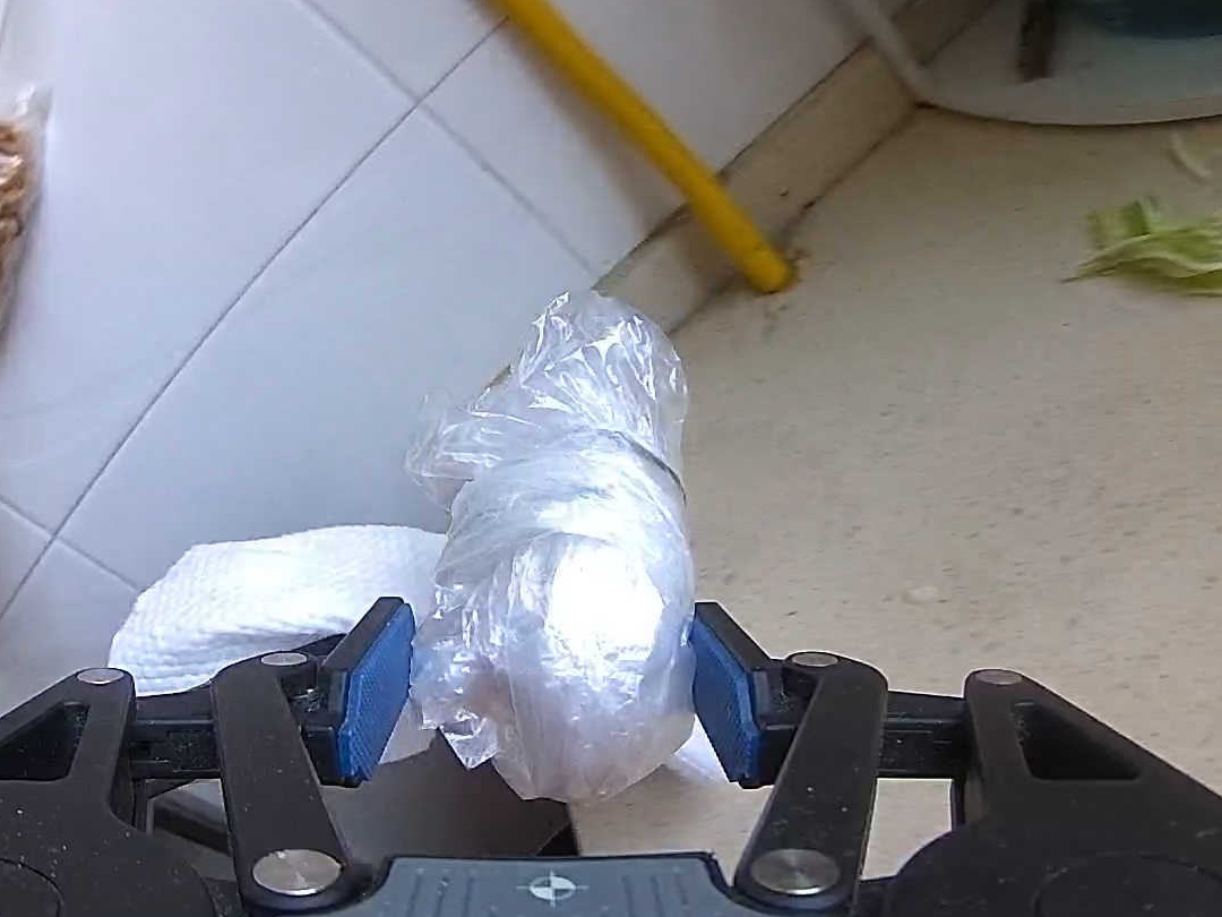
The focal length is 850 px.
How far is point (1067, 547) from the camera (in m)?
0.215
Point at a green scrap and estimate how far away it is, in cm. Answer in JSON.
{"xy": [1141, 241], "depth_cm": 24.3}
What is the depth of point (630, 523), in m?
0.136
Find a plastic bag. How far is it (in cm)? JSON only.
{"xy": [550, 644], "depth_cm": 12.0}
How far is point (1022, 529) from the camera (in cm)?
23.0
